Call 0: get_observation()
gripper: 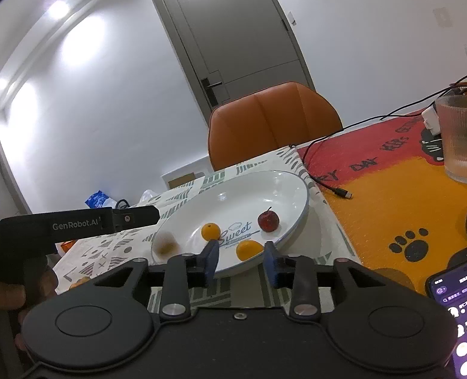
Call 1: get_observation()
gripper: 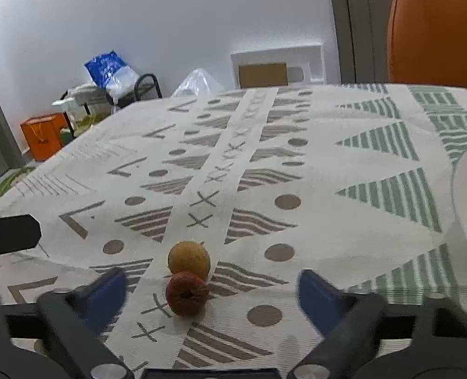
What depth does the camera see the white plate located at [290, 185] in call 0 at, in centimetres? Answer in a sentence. The depth is 28.3 centimetres.
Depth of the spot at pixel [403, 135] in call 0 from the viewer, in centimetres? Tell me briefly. Somewhere near 34.8 centimetres.
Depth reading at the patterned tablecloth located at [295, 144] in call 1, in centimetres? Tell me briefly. Around 32.2 centimetres.
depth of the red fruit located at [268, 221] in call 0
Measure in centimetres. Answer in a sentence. Its depth is about 25.3 centimetres.
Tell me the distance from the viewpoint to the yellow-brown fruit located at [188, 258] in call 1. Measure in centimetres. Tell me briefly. Roughly 20.3 centimetres.
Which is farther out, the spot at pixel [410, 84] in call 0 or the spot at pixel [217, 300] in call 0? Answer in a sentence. The spot at pixel [410, 84] in call 0 is the more distant one.
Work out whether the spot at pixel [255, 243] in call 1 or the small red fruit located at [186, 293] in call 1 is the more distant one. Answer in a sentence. The spot at pixel [255, 243] in call 1 is the more distant one.
